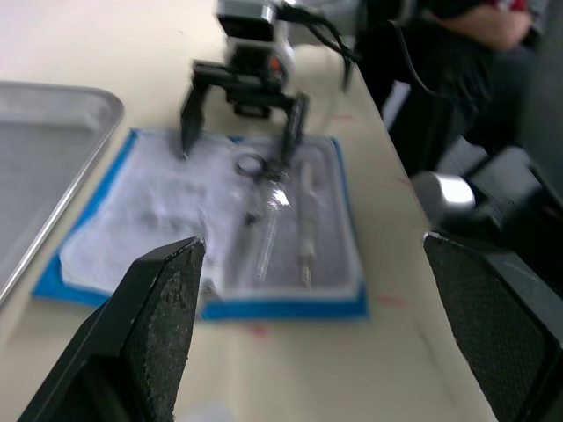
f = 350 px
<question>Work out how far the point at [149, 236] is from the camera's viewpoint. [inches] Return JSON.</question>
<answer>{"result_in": 8.4}</answer>
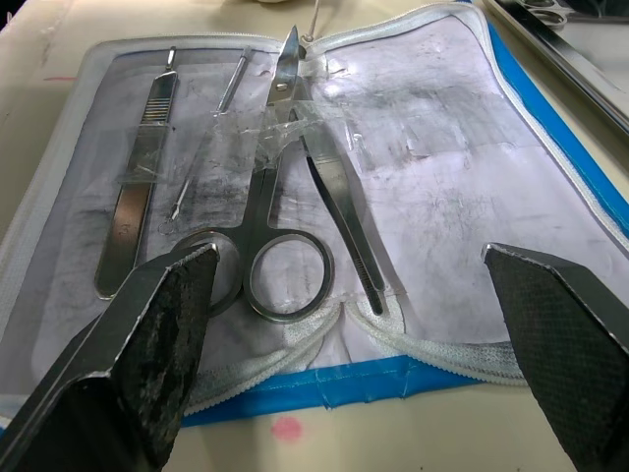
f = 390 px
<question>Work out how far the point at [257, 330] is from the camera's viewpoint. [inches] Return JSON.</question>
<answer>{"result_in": 3.5}</answer>
